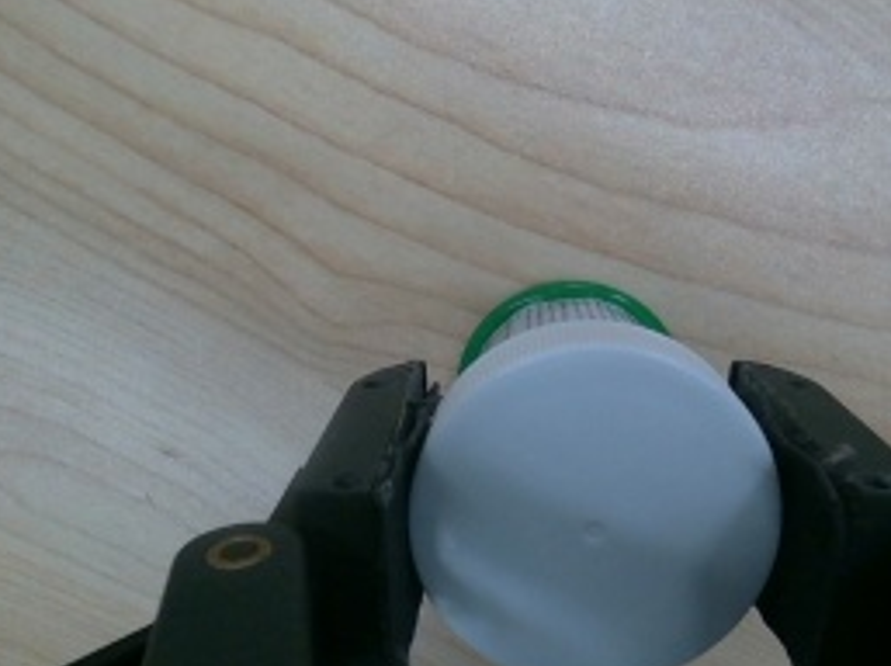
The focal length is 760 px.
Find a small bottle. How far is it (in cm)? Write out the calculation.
Position in the image: (594, 508)
Edges: (461, 377), (721, 637)
Apparent size = √((721 - 461)² + (637 - 377)²) = 368 px
Physical size ≈ 4.1 cm
Depth = focal length × physical size / apparent size = 760 × 4.1 / 368 = 8.5 cm
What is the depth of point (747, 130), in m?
0.120
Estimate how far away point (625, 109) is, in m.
0.120
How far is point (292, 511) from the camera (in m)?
0.073
